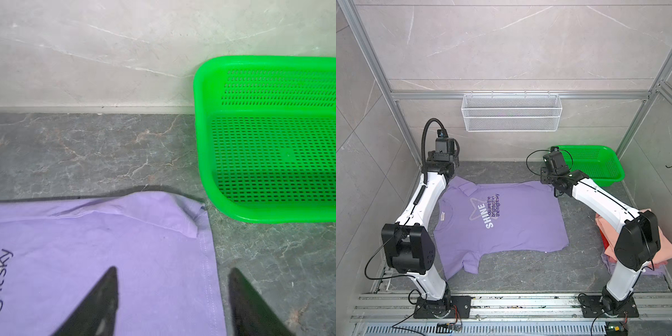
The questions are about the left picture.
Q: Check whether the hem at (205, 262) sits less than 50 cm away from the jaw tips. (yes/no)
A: Yes
